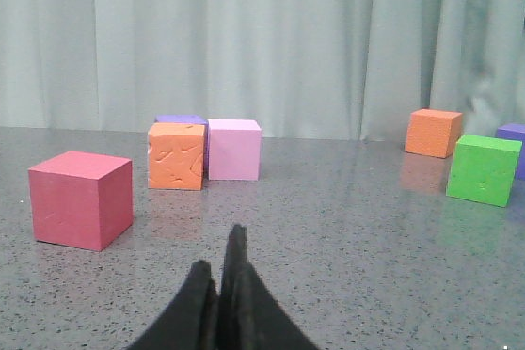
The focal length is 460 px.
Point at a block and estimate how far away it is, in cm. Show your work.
Position in the image: (81, 191)
Opposite edges: (31, 202), (131, 200)
Apparent size = √((131 - 31)² + (202 - 200)²) = 100 px
Real size ≈ 8.0 cm
Distance = focal length · real size / apparent size = 460 · 8.0 / 100 = 36.8 cm
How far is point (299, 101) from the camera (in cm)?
76.8
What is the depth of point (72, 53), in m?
0.746
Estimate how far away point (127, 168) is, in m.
0.393
